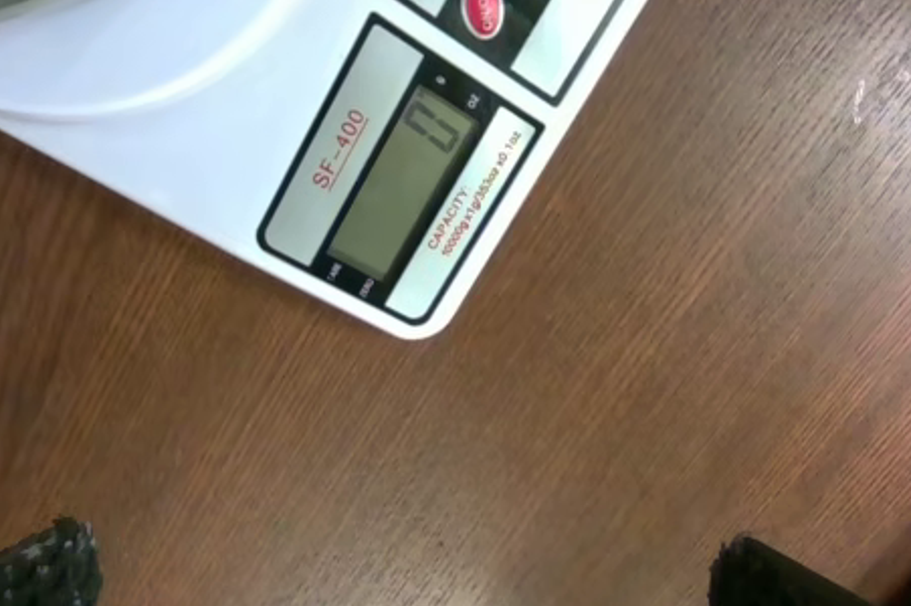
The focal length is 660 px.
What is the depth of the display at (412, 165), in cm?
18.0
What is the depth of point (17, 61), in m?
0.151
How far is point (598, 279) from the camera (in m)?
0.213
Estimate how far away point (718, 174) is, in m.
0.205
